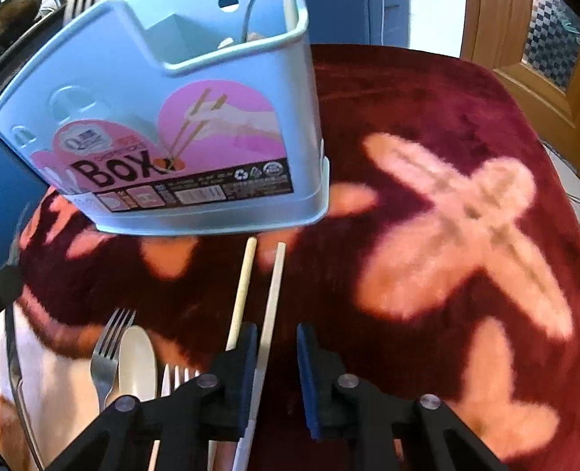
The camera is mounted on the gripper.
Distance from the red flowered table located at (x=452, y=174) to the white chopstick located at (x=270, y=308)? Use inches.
approx. 5.6 in

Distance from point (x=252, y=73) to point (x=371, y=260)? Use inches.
approx. 3.9 in

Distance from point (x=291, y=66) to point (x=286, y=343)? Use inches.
approx. 4.5 in

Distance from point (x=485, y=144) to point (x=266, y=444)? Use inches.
approx. 9.6 in

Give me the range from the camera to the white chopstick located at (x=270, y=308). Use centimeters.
approx. 12.4 cm

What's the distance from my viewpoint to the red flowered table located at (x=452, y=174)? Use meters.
approx. 0.154 m

